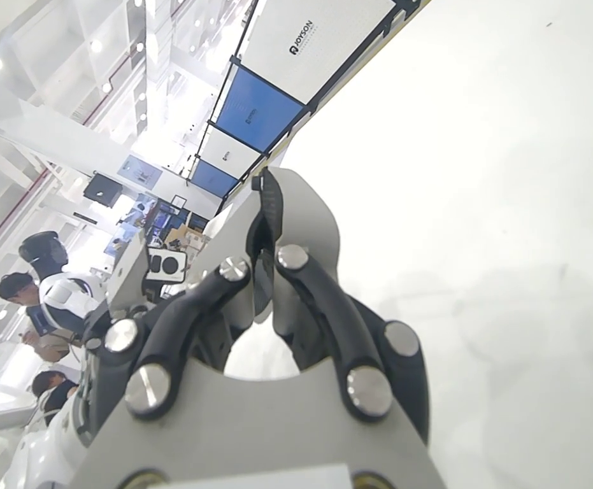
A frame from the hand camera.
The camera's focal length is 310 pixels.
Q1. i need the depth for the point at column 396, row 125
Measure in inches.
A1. The camera is 12.0 in from the point at column 396, row 125.

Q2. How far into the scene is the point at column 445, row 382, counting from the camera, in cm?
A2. It's about 17.0 cm away.

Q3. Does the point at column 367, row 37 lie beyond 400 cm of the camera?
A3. no

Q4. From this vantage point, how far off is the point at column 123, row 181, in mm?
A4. Somewhere near 4692 mm.

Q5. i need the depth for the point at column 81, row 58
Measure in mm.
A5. 5090 mm, roughly.

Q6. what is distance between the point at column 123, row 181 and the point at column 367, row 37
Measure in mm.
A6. Approximately 4496 mm.

